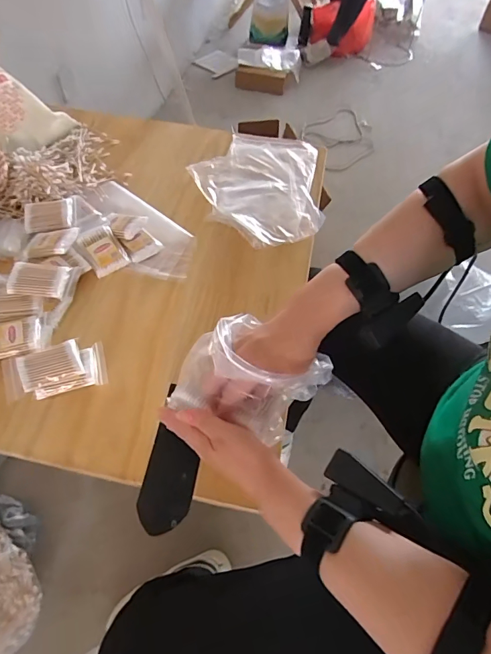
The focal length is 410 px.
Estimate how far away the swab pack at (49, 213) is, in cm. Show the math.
Endpoints: (23, 220), (74, 212)
Physical size ≈ 8.9 cm
Size in pixels = sqrt((74 - 23)^2 + (220 - 212)^2) = 52 px
Distance from the camera = focal length * physical size / size in pixels = 410 * 8.9 / 52 = 70.2 cm
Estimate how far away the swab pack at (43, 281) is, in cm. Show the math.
Endpoints: (9, 273), (77, 280)
Physical size ≈ 10.0 cm
Size in pixels = sqrt((77 - 9)^2 + (280 - 273)^2) = 68 px
Distance from the camera = focal length * physical size / size in pixels = 410 * 10.0 / 68 = 60.3 cm
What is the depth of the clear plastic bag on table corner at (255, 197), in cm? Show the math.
Endpoints: (187, 168), (316, 168)
Physical size ≈ 25.2 cm
Size in pixels = 316 - 187 = 129 px
Distance from the camera = focal length * physical size / size in pixels = 410 * 25.2 / 129 = 80.1 cm
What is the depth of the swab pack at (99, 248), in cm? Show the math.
Endpoints: (87, 230), (115, 271)
Physical size ≈ 8.1 cm
Size in pixels = sqrt((115 - 87)^2 + (271 - 230)^2) = 50 px
Distance from the camera = focal length * physical size / size in pixels = 410 * 8.1 / 50 = 66.4 cm
